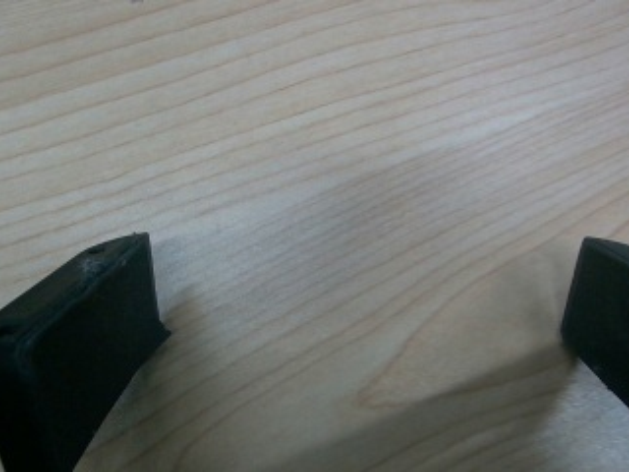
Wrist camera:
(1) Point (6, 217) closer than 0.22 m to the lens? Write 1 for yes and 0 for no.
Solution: 1
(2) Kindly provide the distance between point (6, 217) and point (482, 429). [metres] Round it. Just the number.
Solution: 0.13
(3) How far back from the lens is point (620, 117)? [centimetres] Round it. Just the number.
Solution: 12
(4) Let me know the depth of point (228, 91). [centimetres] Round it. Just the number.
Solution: 12
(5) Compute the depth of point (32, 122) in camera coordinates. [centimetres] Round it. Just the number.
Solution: 12
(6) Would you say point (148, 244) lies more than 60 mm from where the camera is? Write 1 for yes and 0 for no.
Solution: 1
